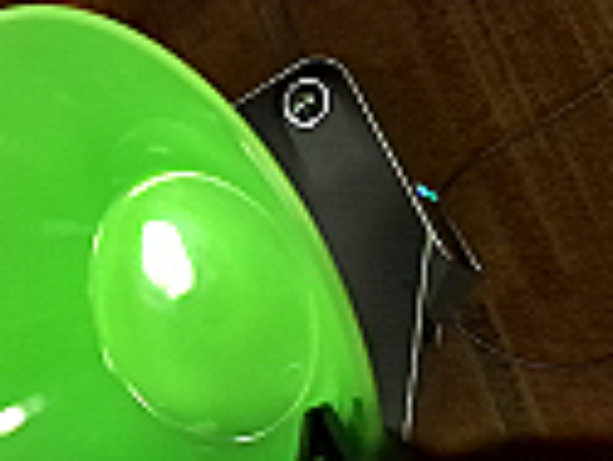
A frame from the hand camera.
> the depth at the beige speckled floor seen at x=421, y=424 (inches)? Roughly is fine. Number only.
no beige speckled floor in this image
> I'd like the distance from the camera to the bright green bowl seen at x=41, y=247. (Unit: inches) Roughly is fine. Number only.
7
